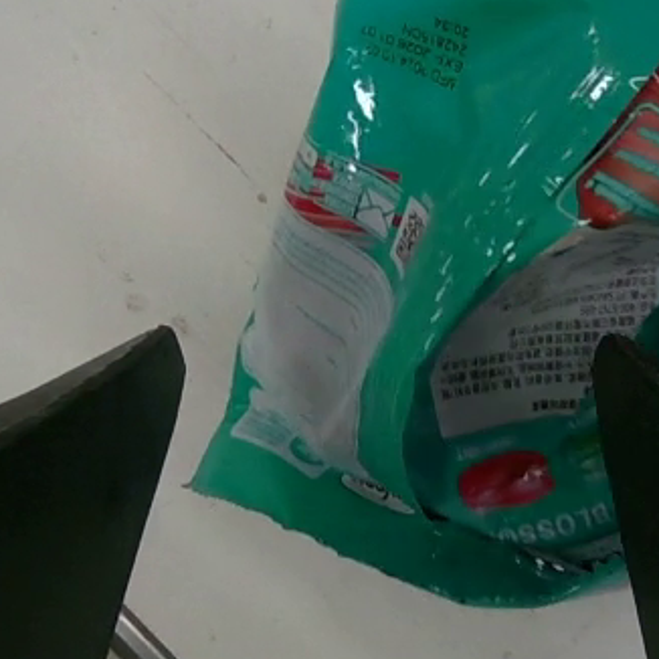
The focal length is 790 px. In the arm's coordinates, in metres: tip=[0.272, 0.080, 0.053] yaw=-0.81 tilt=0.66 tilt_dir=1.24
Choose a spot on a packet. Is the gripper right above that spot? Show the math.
Packet: at (645, 79)
Spot straight below the gripper: (385, 352)
Error right in the image ≈ 0.043 m
Error up in the image ≈ 0.053 m
Image right, in the arm's axes = (cos(yaw), sin(yaw)) = (cos(-0.81), sin(-0.81)) = (0.689, -0.724)
Image up, in the arm's axes = (-sin(yaw), cos(yaw)) = (0.724, 0.689)
Move = error right * image right + error up * image up = 0.043 * (0.689, -0.724) + 0.053 * (0.724, 0.689) = (0.068, 0.005) m
Target = tip + move = (0.272, 0.080) + (0.068, 0.005) = (0.340, 0.085) m
Distance to move = sqrt(0.068^2 + 0.005^2) = 0.068 m
Lined up (within 0.02 m)? 0.068 >= 0.02, so no
